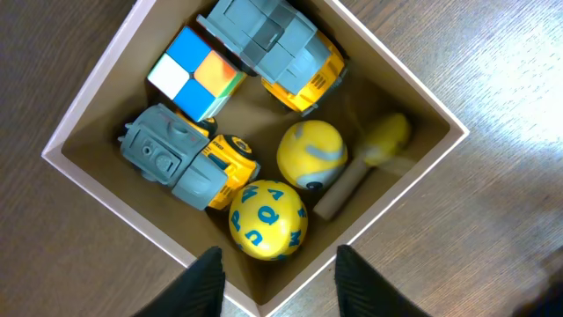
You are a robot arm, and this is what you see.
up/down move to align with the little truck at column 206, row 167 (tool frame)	26 millimeters down.
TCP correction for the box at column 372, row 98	80 millimeters right / 9 millimeters up.
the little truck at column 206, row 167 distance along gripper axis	116 millimeters.
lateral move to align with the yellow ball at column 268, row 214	10 millimeters left.
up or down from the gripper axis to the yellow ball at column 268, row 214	Down.
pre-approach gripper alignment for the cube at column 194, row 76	65 millimeters left / 34 millimeters up.
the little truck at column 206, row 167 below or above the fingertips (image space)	Above.
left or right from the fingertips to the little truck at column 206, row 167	Left.
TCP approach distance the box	180 millimeters.
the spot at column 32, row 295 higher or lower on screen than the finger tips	Lower.
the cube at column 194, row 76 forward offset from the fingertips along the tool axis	146 millimeters.
